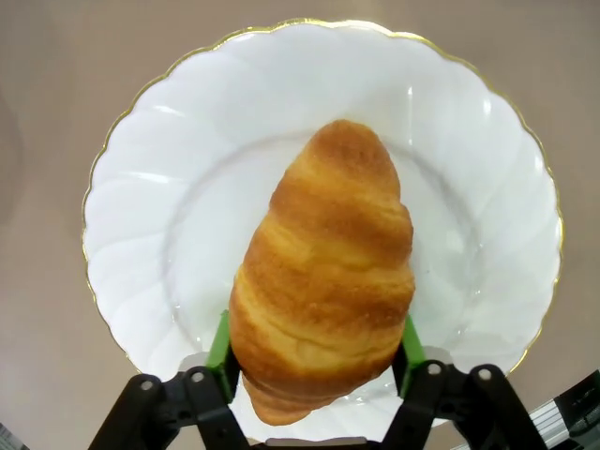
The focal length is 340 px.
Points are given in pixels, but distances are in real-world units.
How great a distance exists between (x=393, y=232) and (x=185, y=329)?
0.114 metres

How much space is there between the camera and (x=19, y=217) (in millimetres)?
152

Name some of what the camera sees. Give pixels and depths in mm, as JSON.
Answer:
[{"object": "bread", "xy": [322, 272], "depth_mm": 94}, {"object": "white plate", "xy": [141, 187], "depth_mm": 125}]

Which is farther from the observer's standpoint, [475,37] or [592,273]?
[592,273]

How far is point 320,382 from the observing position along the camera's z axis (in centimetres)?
9.8

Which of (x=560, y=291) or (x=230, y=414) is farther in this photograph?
(x=560, y=291)

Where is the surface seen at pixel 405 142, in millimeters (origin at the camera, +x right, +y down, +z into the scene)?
(37, -31, 112)

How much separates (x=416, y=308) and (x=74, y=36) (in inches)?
7.89

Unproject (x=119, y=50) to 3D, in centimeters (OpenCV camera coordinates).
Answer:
(-7.6, -7.6, 11.4)

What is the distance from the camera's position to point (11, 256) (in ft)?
0.540

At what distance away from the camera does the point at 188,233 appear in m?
0.135

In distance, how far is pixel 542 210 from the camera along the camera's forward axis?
0.111m

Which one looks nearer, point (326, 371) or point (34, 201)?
point (326, 371)

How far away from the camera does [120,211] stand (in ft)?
0.426

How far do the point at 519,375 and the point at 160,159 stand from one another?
230 mm

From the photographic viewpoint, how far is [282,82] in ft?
0.346

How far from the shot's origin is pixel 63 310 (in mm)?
176

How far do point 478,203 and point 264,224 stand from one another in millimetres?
81
